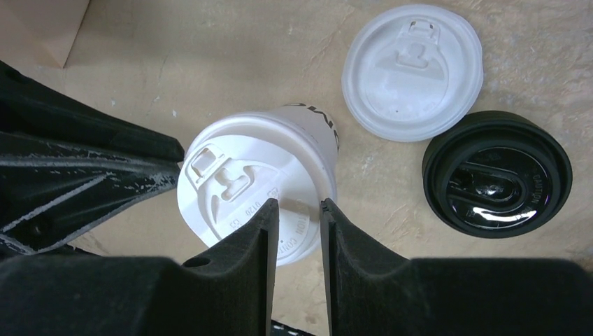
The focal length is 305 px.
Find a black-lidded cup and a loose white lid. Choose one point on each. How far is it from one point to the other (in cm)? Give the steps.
Black-lidded cup: pixel (498, 183), depth ≈ 19.9 cm
Loose white lid: pixel (413, 70), depth ≈ 21.7 cm
Offset across the image ≈ 9.5 cm
Depth offset = 21.7 − 19.9 = 1.8 cm
Distance = √(offset across the image² + depth offset²) = √(9.5² + 1.8²) = 9.7 cm
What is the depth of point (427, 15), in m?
0.197
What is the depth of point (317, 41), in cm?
23.1
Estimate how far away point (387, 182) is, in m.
0.263
